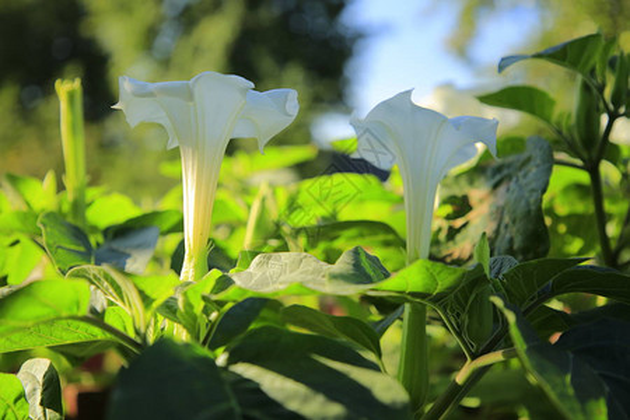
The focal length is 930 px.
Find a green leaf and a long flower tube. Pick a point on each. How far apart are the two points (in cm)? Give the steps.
Green leaf: at (311, 272), depth ≈ 41.6 cm
Long flower tube: at (422, 181), depth ≈ 50.5 cm
Difference in the image plane ≈ 7.4 cm
Depth difference = 50.5 − 41.6 = 8.9 cm
Total distance = √(difference in the image plane² + depth difference²) = √(7.4² + 8.9²) = 11.6 cm
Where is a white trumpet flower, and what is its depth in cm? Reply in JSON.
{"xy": [205, 136], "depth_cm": 48.9}
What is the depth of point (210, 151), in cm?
49.4
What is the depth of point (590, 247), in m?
0.733
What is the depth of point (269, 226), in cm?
65.4
